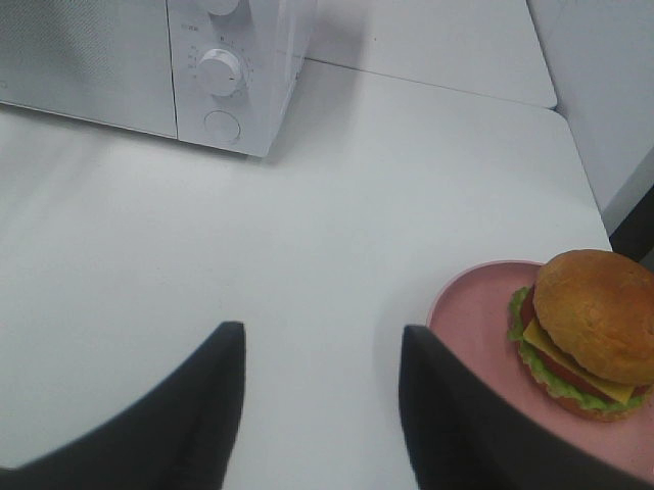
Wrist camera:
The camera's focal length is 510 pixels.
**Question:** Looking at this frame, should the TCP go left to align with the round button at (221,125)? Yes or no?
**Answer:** yes

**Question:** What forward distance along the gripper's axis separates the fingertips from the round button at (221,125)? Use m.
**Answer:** It's 0.400 meters.

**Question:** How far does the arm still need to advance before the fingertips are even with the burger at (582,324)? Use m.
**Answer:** 0.210 meters in the pointing direction.

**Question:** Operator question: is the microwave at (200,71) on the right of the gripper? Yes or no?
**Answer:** no

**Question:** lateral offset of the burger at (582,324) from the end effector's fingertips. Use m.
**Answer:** 0.184 meters to the right, more or less.

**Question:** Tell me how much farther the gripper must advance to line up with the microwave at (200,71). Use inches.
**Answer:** Approx. 14.0 inches.

